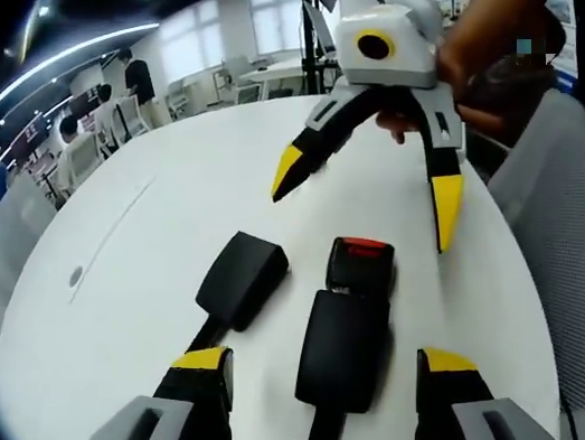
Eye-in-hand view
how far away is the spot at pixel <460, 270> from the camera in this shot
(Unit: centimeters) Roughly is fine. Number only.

16

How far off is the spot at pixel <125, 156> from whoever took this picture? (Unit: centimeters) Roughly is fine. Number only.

67

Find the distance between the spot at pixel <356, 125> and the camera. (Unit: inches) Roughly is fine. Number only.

8

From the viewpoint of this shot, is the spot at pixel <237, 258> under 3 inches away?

no

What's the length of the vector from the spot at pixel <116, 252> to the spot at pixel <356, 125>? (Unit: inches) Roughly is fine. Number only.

14

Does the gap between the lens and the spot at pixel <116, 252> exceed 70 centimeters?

no

